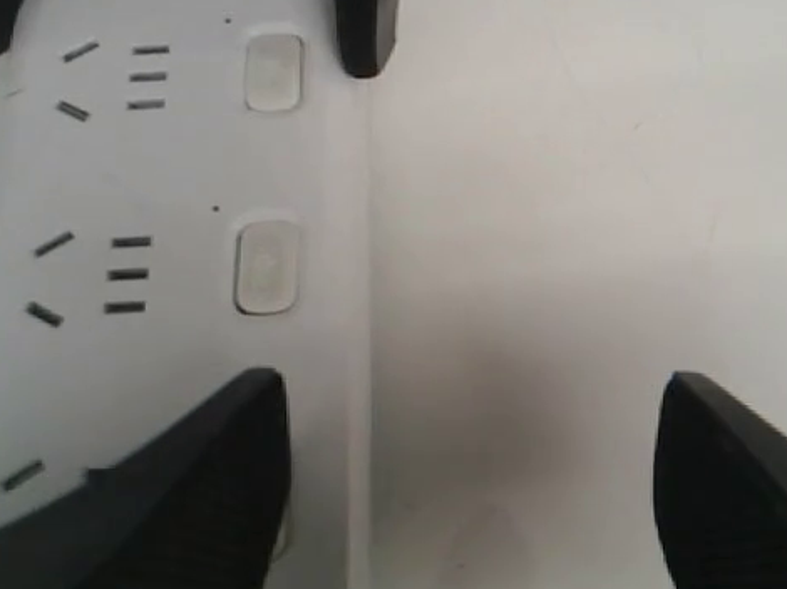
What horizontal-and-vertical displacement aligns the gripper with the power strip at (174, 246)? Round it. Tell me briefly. Correction is 2 inches left and 1 inch up.
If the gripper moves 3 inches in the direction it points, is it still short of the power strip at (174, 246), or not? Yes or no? No
